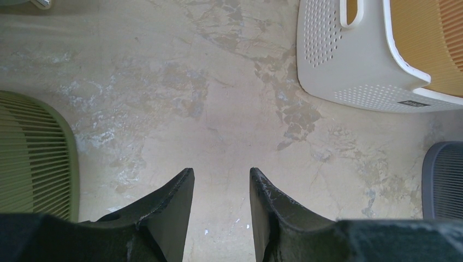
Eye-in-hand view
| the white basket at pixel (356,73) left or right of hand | right |
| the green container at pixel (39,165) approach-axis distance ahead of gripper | 1.9 inches |
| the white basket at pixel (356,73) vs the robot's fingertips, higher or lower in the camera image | higher |
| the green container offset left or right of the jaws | 7.3 inches left |
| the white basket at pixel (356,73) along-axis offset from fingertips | 8.0 inches |
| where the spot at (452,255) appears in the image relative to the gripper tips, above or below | below |
